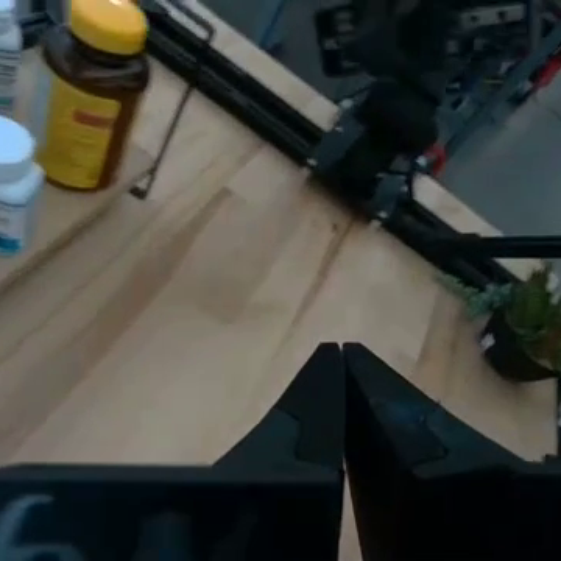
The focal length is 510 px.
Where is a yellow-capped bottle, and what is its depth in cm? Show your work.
Pixel: (94, 69)
Edges: (37, 86), (141, 100)
Size in pixels = sqrt((141 - 37)**2 + (100 - 86)**2) = 105 px
True size ~ 6.7 cm
Depth = focal length * true size / size in pixels = 510 * 6.7 / 105 = 32.5 cm
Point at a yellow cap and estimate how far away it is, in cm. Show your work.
Pixel: (114, 38)
Edges: (70, 27), (147, 27)
Size in pixels = 147 - 70 = 77 px
True size ~ 4.6 cm
Depth = focal length * true size / size in pixels = 510 * 4.6 / 77 = 30.5 cm
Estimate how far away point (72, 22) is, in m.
0.31
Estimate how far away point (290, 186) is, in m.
0.61
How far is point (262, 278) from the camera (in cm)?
50.3
